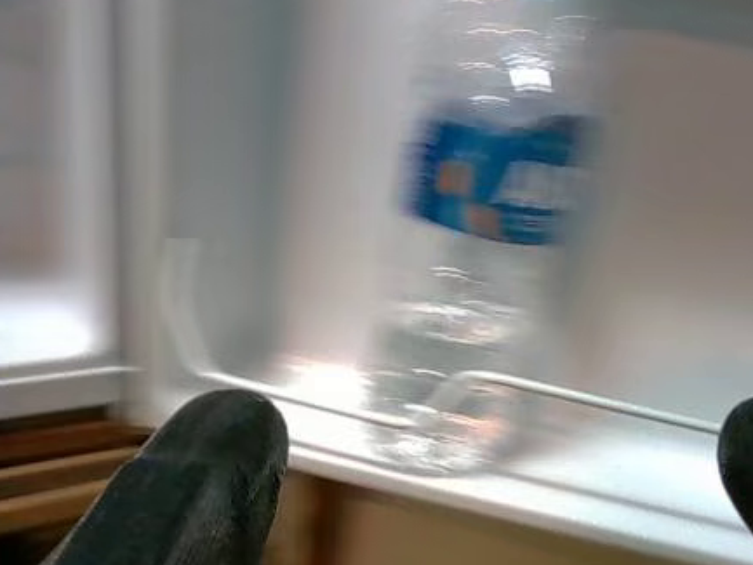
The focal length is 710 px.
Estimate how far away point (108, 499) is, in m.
0.066
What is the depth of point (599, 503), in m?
0.236
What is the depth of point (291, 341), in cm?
28.1
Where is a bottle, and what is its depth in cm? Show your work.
Pixel: (494, 172)
Edge pixels: (405, 199), (562, 228)
Size in the image = sqrt((562 - 405)^2 + (228 - 199)^2) = 160 px
True size ≈ 5.5 cm
Depth = focal length * true size / size in the image = 710 * 5.5 / 160 = 24.4 cm
